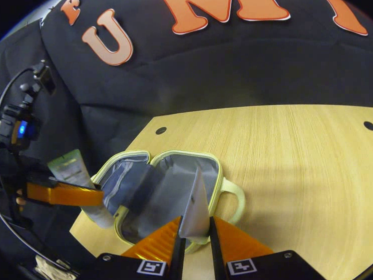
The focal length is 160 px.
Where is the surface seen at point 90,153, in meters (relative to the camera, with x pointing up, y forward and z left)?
(-0.085, 0.919, 0.630)

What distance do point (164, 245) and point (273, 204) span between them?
304mm

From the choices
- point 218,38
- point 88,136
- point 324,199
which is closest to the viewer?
point 324,199

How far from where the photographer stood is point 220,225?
0.114m

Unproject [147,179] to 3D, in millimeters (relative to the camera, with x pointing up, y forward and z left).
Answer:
(-118, 408, 107)

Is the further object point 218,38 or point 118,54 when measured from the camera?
point 118,54

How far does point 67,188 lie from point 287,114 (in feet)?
2.203

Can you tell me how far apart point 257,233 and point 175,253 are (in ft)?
0.888

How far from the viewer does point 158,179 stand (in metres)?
0.442

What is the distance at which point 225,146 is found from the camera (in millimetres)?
498

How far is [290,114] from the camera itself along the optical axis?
505 millimetres

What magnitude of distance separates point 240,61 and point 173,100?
0.369 metres

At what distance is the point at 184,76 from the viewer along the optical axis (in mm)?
597

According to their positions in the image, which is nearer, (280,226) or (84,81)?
(280,226)

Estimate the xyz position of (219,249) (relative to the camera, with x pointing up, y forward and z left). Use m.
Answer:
(-0.079, 0.078, -0.020)

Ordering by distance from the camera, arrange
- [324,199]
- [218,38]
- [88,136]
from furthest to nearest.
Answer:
[88,136] → [218,38] → [324,199]

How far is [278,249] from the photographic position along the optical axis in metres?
0.202

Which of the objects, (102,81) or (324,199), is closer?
(324,199)

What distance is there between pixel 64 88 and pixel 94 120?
12.92 inches

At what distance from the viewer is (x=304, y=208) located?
24.7 centimetres

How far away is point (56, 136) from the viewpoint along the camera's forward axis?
696mm

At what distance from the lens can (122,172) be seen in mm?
500

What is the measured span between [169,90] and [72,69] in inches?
24.05
